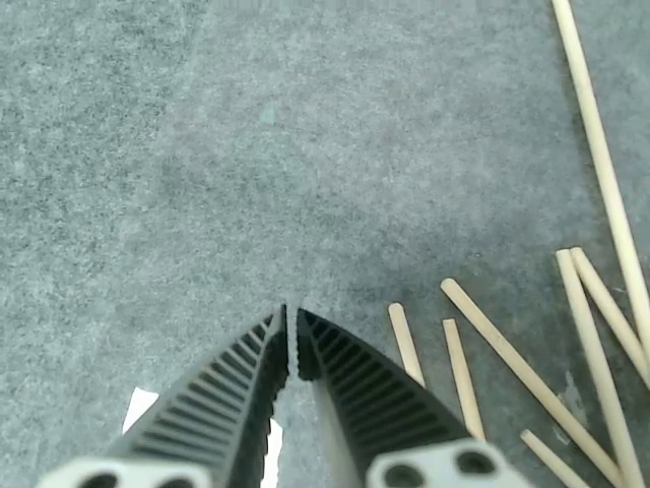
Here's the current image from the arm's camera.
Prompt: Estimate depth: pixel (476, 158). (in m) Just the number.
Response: 0.189

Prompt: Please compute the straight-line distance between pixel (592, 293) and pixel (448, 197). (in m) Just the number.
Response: 0.066

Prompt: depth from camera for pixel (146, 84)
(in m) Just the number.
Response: 0.206

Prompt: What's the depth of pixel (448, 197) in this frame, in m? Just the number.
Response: 0.188

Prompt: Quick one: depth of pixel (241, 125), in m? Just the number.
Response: 0.199

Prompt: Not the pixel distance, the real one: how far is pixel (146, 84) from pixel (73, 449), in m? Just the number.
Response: 0.157

